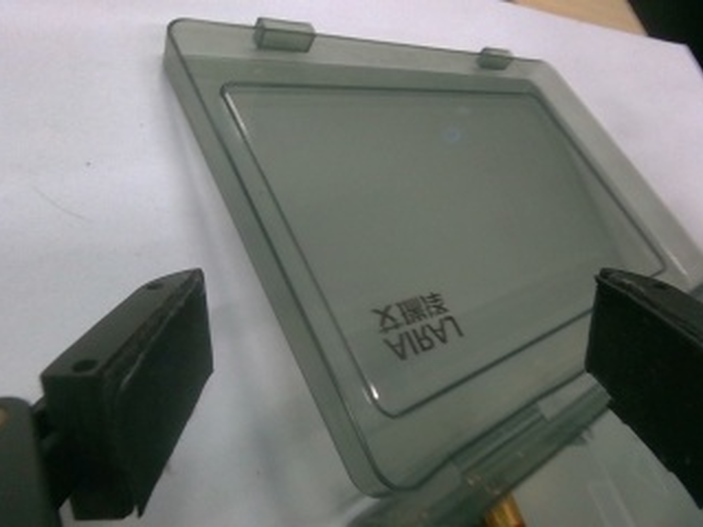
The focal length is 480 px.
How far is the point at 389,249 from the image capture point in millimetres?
155

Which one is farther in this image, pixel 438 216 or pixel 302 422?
pixel 438 216

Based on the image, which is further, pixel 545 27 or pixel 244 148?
pixel 545 27

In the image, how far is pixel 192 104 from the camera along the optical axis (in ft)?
0.44

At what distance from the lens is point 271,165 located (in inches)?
5.65

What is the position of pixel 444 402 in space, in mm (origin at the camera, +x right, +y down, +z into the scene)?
(28, 42, 142)

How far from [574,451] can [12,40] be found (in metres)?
0.21

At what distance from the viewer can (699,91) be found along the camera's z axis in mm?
421

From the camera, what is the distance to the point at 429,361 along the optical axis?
0.14 m

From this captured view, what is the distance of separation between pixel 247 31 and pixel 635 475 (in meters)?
0.20

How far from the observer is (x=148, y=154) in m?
0.12

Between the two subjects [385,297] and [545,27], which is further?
[545,27]

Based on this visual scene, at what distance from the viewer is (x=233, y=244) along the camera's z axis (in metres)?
0.13

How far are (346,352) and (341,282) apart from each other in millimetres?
22

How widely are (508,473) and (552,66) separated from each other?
0.25 m

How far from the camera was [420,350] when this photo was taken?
0.476ft

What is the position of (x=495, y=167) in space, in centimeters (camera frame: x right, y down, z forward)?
(6.2, -4.1, 20.4)

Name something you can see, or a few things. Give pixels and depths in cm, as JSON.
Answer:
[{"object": "lid", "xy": [416, 187], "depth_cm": 17.4}]
